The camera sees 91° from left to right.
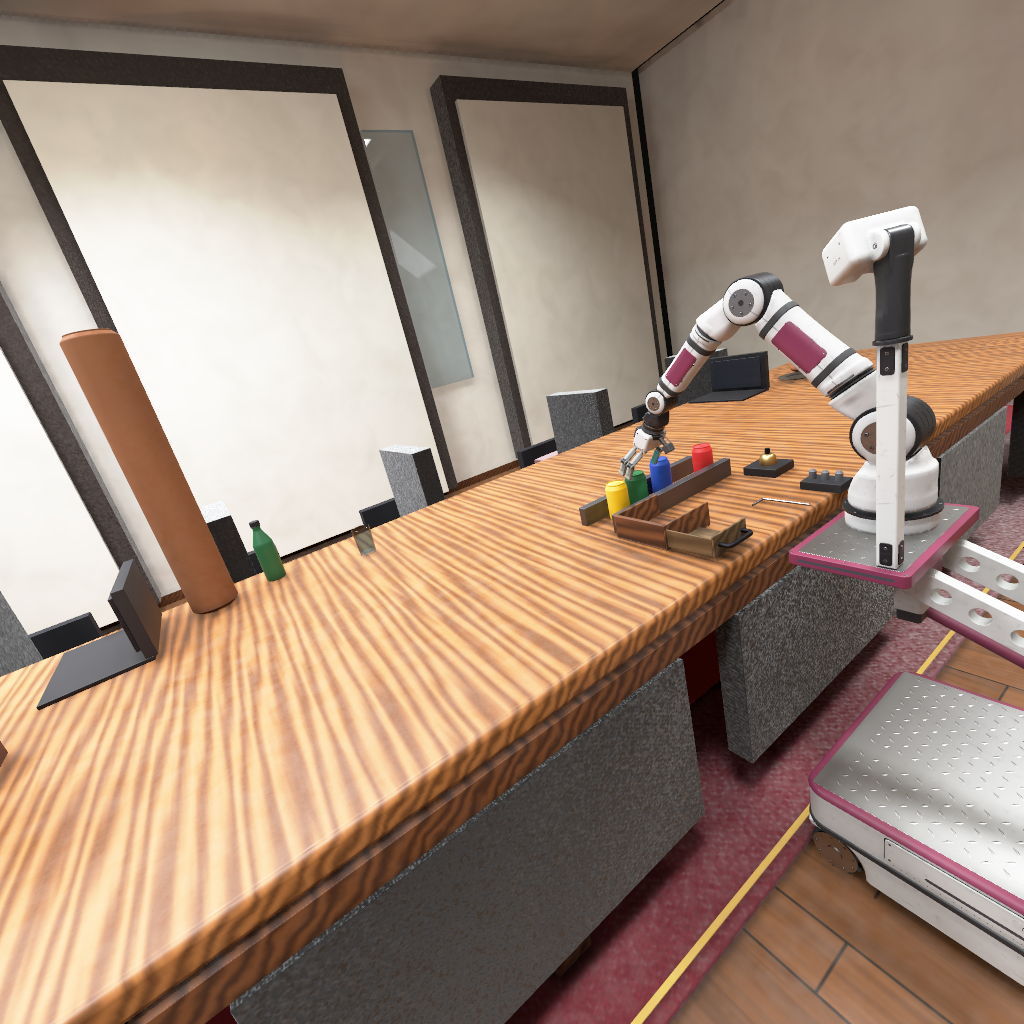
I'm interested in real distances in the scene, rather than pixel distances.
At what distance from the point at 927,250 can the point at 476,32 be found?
14.754ft

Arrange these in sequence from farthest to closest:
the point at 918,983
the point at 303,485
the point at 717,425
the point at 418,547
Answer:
the point at 303,485, the point at 717,425, the point at 418,547, the point at 918,983

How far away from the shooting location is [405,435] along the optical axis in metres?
4.697

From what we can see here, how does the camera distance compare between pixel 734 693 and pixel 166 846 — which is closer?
pixel 166 846

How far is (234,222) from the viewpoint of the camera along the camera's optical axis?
12.220ft

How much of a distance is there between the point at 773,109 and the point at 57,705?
702.1cm

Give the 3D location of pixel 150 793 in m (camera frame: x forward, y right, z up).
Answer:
(0.869, -0.634, -0.493)

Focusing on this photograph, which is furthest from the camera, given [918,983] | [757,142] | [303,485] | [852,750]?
[757,142]

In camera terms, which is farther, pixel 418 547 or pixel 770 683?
pixel 418 547

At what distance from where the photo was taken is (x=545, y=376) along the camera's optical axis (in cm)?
548.4

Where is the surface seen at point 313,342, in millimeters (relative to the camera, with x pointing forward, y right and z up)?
(4142, -1659, 1416)

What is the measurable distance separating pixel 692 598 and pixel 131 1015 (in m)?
1.057

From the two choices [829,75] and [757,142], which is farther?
[757,142]

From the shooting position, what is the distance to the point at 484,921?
2.786ft

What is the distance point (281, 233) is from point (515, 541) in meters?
3.736

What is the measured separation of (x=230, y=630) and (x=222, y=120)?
13.304ft

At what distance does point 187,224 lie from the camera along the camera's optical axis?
357.3 centimetres

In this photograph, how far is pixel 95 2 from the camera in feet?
10.513

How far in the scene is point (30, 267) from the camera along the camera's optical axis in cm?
335.8

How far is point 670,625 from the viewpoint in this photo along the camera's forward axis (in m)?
1.048

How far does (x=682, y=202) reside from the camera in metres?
6.116

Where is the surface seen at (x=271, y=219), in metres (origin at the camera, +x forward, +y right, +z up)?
(3.852, -1.869, 2.273)

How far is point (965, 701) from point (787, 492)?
665 mm
